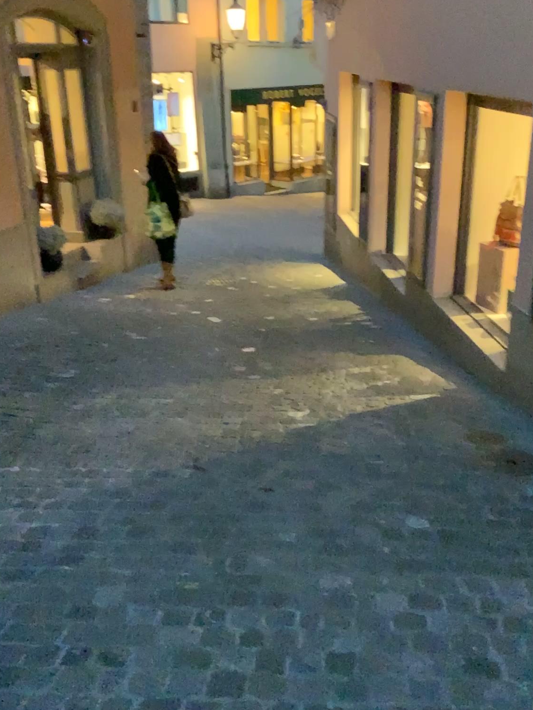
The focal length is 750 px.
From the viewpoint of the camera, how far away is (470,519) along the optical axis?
9.32ft

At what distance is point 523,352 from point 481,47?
6.05ft

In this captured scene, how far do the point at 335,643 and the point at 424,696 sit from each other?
0.32 m

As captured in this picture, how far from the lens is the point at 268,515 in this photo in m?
2.95

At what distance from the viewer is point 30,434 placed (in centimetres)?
394

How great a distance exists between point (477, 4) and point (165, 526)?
11.6 ft

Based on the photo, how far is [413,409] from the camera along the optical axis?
4.12 m

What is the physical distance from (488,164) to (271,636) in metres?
2.91

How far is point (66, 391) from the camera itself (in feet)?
15.1

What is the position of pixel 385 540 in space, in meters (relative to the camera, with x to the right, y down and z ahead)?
(0.43, 0.67, 2.71)

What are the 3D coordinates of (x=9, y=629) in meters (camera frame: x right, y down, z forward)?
(-0.78, 0.83, 2.29)

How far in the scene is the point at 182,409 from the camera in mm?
4247

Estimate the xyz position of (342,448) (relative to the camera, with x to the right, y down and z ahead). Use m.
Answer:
(0.37, 0.45, 3.60)

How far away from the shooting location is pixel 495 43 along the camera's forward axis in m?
4.18

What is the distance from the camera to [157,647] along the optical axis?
7.12 feet

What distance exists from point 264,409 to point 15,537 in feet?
5.50

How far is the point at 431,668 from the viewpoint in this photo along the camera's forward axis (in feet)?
6.62

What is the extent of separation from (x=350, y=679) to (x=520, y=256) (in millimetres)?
2684
